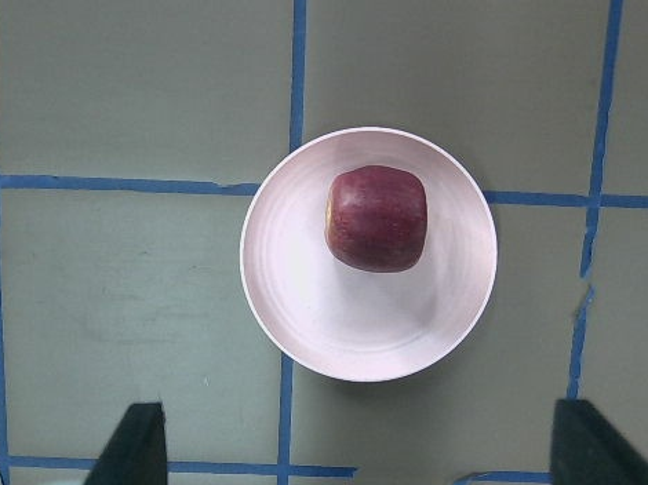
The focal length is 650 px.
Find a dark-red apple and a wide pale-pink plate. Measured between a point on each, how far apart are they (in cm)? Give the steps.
Dark-red apple: pixel (377, 219), depth ≈ 43.2 cm
Wide pale-pink plate: pixel (312, 327), depth ≈ 52.0 cm
Offset across the image ≈ 9.2 cm
Depth offset = 52.0 − 43.2 = 8.8 cm
Total distance = √(offset across the image² + depth offset²) = √(9.2² + 8.8²) = 12.7 cm
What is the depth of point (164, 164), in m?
0.51
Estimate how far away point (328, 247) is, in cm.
46.4
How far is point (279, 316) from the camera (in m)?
0.51
